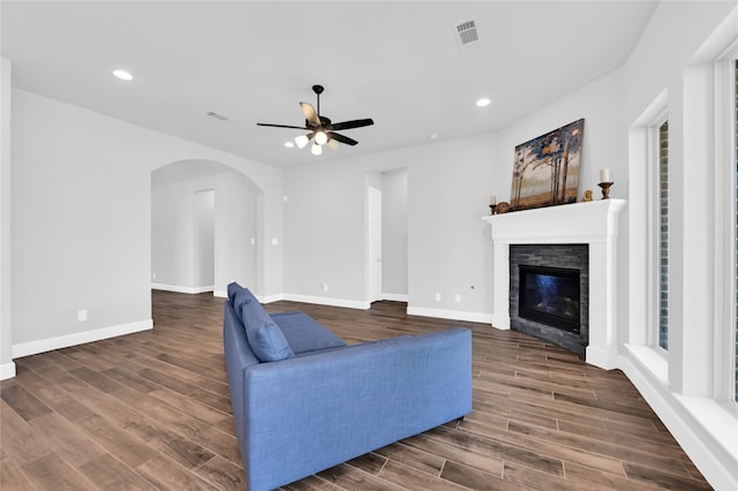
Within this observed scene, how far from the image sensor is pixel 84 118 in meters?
3.83

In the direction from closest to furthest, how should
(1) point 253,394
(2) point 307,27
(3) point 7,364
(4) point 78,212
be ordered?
(1) point 253,394, (2) point 307,27, (3) point 7,364, (4) point 78,212

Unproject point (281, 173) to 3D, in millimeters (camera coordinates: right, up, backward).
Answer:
(-1932, 1599, -6801)

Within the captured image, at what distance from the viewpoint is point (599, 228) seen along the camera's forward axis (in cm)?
305

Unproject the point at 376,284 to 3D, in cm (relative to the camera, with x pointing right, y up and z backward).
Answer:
(16, -82, -651)

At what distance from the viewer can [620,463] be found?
5.50 ft

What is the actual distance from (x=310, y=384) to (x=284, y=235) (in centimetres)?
566

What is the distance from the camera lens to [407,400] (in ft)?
5.81

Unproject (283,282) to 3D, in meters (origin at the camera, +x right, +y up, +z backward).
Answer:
(-1.91, -0.84, -6.83)

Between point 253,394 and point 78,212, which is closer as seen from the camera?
point 253,394

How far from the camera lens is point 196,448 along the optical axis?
180cm

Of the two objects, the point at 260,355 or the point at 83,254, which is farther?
the point at 83,254

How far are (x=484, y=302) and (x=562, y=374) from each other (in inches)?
74.1

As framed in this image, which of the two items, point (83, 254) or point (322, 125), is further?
point (83, 254)

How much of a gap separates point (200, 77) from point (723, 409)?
4.76m

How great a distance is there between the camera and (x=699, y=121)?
1.84m

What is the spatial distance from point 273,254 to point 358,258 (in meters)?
2.00

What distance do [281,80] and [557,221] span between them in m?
3.38

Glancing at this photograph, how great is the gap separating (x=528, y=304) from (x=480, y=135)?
103 inches

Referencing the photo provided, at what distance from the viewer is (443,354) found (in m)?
1.88

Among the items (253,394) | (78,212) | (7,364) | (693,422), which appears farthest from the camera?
(78,212)

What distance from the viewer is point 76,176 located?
376 cm

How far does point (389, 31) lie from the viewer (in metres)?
2.45
